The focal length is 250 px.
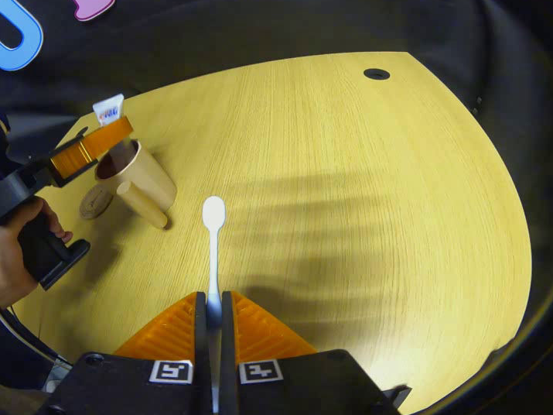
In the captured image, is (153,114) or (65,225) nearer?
(65,225)

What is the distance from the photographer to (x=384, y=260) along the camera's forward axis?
23.6 centimetres

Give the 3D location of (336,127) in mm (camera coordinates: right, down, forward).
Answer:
(96, -131, 351)

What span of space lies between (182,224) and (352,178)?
227 mm

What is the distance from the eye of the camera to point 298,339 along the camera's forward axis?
9.8cm

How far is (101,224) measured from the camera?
338 mm

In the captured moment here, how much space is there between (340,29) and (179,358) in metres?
0.633

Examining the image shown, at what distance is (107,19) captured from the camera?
11.69 inches

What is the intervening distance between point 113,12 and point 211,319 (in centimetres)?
63.9

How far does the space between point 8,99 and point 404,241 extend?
117.2cm

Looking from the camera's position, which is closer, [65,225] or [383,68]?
[65,225]

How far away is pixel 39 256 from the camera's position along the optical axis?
0.517ft

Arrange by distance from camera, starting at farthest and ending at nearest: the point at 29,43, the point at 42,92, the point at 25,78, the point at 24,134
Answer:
the point at 24,134
the point at 42,92
the point at 25,78
the point at 29,43

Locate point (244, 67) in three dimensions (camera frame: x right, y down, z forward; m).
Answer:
(-0.060, -0.397, 0.534)

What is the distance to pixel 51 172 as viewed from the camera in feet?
0.503

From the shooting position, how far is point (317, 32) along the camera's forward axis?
1.375 feet

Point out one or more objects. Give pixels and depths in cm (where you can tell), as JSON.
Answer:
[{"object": "desktop", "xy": [372, 212], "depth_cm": 26.8}, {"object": "toothbrush", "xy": [213, 243]}, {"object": "cup", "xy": [136, 173], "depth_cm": 26.5}]

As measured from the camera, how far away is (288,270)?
0.251 meters
